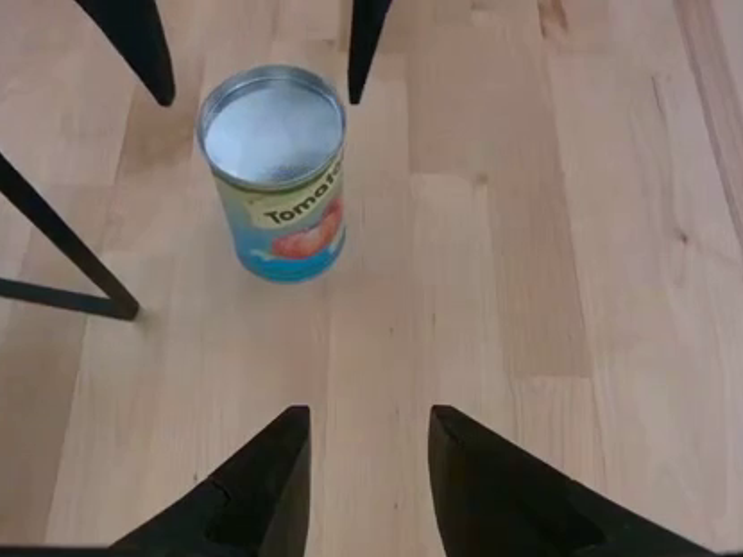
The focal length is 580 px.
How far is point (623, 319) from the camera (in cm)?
32.0
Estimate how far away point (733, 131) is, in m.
0.363
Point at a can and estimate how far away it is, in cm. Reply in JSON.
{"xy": [274, 120], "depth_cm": 25.7}
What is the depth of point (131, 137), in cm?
38.7
